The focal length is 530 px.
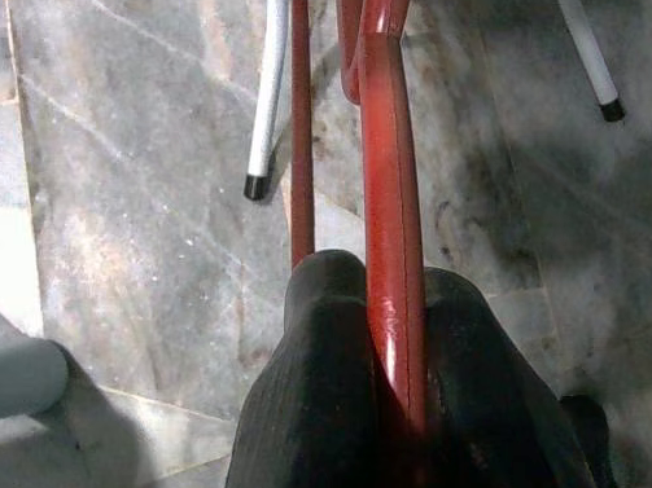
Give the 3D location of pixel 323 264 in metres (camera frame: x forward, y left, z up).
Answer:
(0.090, 0.000, -0.004)

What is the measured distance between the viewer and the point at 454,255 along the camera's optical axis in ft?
2.17

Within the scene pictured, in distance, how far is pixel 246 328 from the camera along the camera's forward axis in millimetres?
643

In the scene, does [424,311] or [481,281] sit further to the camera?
[481,281]

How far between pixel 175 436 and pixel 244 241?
245mm

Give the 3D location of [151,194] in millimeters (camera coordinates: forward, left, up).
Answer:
(664, 216, 61)

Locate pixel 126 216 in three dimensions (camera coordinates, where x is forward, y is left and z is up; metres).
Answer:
(0.659, 0.245, 0.033)

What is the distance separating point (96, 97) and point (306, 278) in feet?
2.25

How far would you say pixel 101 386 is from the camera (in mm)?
629

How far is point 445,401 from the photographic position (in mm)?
59

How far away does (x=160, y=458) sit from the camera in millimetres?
617

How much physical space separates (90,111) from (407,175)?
69.6cm

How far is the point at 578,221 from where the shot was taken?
0.68m

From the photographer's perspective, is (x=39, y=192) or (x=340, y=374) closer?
(x=340, y=374)

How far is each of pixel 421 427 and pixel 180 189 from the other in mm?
640

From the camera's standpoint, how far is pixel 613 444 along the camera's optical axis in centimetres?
63.8

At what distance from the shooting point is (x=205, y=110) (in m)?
0.68

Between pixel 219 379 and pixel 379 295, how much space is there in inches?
23.68

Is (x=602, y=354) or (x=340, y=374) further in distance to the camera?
(x=602, y=354)

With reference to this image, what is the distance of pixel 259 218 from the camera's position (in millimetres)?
663

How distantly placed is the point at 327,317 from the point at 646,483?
75.0 centimetres
